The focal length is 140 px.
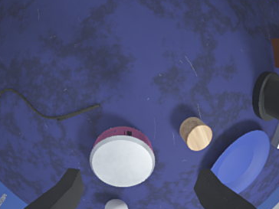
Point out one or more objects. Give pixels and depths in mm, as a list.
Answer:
- can (122, 157): 162 mm
- plate (243, 160): 224 mm
- cylinder (195, 133): 167 mm

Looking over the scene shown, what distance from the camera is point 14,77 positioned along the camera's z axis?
157 millimetres

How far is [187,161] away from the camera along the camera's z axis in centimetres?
21.4

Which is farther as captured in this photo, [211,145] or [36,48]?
[211,145]

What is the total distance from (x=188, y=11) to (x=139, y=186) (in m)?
0.28

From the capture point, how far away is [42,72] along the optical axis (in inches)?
6.37

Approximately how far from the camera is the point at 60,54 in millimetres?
159

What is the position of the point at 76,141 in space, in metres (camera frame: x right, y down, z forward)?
(-0.093, 0.053, 0.190)

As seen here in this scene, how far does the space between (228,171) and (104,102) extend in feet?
0.87

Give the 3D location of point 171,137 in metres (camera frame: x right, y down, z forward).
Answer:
(0.048, 0.047, 0.200)

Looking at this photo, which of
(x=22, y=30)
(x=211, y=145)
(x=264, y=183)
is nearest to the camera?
(x=22, y=30)

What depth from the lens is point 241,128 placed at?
20.8 centimetres

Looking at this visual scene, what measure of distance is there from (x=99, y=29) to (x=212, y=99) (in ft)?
0.59

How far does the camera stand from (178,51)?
0.17 meters

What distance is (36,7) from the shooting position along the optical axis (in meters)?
0.14

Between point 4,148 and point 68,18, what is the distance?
0.871 ft

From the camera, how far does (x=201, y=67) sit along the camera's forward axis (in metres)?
0.18

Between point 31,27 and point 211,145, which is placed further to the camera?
point 211,145
